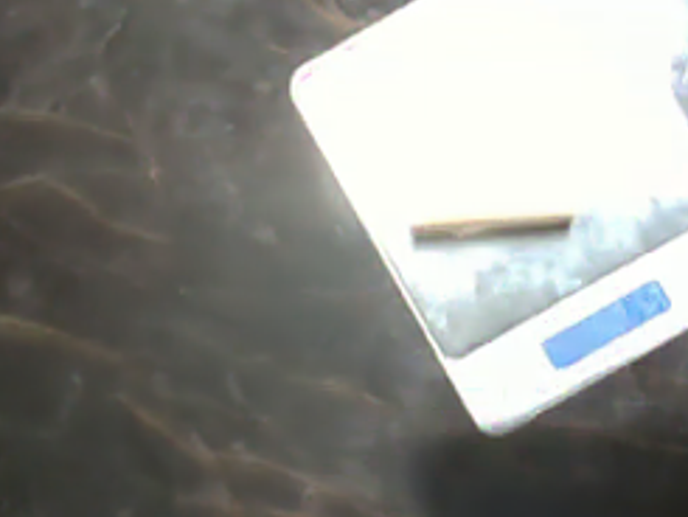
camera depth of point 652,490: 41 cm
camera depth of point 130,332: 44 cm
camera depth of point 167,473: 44 cm
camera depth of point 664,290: 40 cm
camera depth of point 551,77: 41 cm
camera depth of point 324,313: 43 cm
